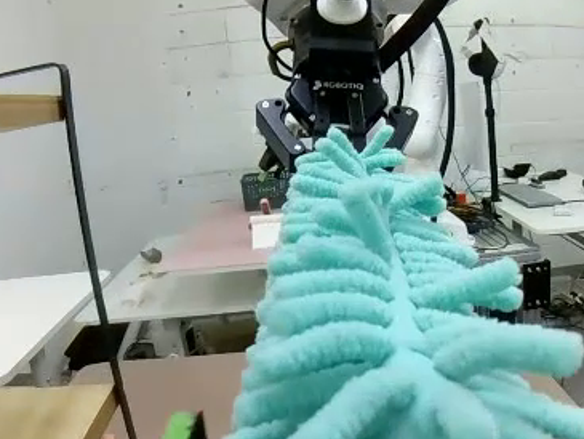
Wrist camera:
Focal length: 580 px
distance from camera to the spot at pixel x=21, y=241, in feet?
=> about 8.3 feet
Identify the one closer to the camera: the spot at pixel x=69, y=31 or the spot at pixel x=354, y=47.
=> the spot at pixel x=354, y=47
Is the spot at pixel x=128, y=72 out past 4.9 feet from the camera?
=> yes
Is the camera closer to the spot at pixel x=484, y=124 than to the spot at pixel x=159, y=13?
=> yes
